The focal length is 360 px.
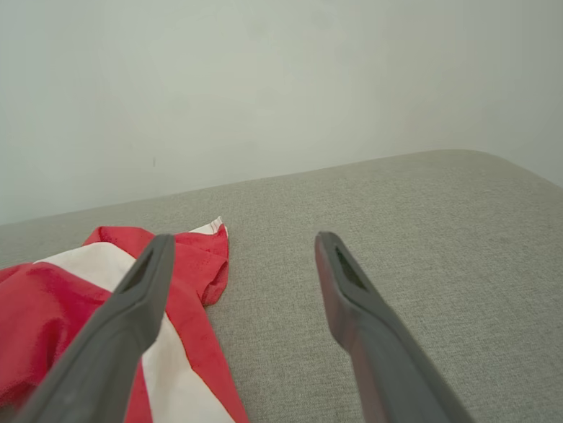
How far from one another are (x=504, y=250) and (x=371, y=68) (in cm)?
43.2

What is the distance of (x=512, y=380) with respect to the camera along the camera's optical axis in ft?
0.626

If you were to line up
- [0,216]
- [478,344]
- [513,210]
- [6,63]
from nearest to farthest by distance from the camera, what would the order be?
[478,344] < [513,210] < [6,63] < [0,216]

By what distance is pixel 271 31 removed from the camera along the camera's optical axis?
0.583 metres

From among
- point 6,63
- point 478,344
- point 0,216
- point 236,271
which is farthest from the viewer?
point 0,216

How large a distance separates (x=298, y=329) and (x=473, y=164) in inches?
13.73

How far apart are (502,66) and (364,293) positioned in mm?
711

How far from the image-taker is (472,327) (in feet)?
0.732

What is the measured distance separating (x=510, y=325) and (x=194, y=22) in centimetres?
57.5

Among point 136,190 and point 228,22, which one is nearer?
point 228,22

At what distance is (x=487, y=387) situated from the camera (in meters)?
0.189

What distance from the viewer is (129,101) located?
0.599 meters

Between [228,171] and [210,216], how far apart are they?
29.3cm

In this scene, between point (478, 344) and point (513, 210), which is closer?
point (478, 344)

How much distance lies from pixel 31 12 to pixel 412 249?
644 millimetres

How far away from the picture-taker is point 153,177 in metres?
0.658

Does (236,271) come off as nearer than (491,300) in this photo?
No

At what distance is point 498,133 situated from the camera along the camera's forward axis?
687 millimetres

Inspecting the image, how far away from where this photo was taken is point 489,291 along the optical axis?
0.814 feet

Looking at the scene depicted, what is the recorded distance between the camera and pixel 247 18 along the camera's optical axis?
572mm

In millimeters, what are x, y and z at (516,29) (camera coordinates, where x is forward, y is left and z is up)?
(618, -388, 299)

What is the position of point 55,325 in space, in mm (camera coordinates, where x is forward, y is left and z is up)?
(191, 130, -66)

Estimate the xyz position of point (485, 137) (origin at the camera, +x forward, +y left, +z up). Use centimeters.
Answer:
(68.7, -37.7, 13.6)
